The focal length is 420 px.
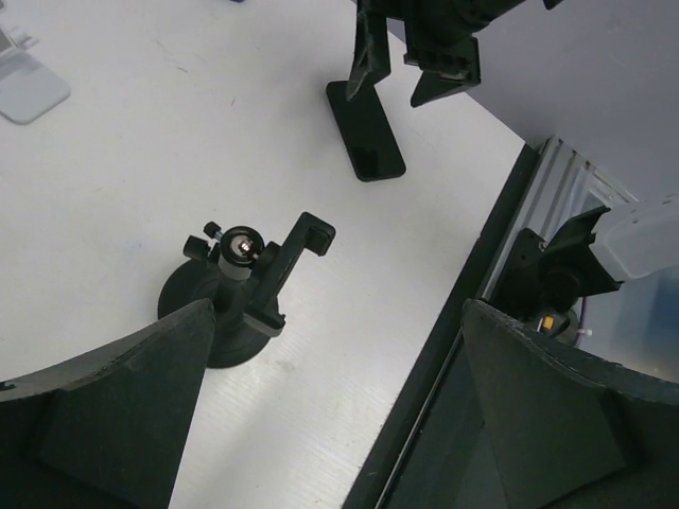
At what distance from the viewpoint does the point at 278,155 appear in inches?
19.20

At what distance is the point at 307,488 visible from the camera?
1.237ft

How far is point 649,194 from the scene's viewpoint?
26.43 inches

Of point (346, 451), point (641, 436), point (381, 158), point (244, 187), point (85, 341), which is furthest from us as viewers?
point (381, 158)

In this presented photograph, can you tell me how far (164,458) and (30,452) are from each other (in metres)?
0.052

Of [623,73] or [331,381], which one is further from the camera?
[623,73]

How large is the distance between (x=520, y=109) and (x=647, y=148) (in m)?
0.195

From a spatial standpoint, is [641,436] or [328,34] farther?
[328,34]

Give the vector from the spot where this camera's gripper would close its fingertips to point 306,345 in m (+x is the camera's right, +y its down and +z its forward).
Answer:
(-0.035, 0.068, 0.273)

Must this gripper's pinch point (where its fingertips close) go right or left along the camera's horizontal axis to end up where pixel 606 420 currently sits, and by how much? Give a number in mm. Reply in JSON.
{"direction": "right", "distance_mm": 46}

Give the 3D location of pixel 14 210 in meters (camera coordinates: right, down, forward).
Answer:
(-0.297, -0.046, 0.373)

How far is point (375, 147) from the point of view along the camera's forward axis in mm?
531

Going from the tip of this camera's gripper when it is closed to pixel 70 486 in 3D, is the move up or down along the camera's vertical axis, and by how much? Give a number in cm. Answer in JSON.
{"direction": "down", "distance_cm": 2.3}

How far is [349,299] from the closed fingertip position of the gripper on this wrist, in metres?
0.307

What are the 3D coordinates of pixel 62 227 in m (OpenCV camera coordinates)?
(-0.260, -0.031, 0.382)

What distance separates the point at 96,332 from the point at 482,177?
0.505 meters

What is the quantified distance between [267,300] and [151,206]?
0.248 meters

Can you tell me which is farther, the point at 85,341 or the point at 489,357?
the point at 85,341

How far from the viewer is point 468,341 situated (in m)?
0.144

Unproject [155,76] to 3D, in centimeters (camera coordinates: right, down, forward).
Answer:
(-21.2, -20.9, 46.9)

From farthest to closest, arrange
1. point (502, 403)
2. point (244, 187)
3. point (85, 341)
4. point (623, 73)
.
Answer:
point (623, 73) > point (244, 187) > point (85, 341) > point (502, 403)

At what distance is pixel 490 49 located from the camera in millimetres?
629

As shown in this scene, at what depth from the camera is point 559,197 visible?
62.6 centimetres

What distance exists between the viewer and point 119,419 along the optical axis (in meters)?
0.087

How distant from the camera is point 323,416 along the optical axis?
1.325ft

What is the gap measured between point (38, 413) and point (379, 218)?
45.7cm

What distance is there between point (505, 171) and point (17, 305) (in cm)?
60.3
